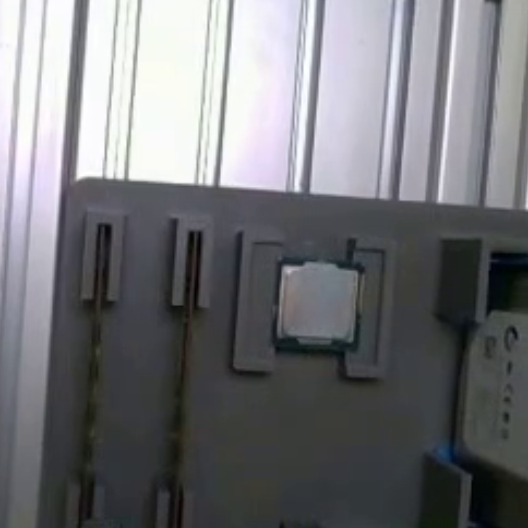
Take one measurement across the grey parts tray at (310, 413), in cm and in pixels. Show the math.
Physical size ~ 17.1 cm
Edge pixels: (49, 402), (450, 433)
Apparent size = sqrt((450 - 49)**2 + (433 - 402)**2) = 402 px
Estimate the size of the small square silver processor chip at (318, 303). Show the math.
Physical size ~ 3.5 cm
Edge pixels: (318, 262), (318, 348)
Apparent size = 348 - 262 = 86 px
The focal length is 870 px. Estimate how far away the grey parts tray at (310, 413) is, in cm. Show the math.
Depth = focal length * physical size / apparent size = 870 * 17.1 / 402 = 37.0 cm
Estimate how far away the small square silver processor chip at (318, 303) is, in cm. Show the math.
Depth = focal length * physical size / apparent size = 870 * 3.5 / 86 = 35.4 cm
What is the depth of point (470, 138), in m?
0.37
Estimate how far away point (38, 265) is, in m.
0.36
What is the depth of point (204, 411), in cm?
36.3
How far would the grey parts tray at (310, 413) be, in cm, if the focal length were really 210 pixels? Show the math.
Depth = focal length * physical size / apparent size = 210 * 17.1 / 402 = 8.9 cm
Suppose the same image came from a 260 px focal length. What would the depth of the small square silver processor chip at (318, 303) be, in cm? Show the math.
Depth = focal length * physical size / apparent size = 260 * 3.5 / 86 = 10.6 cm
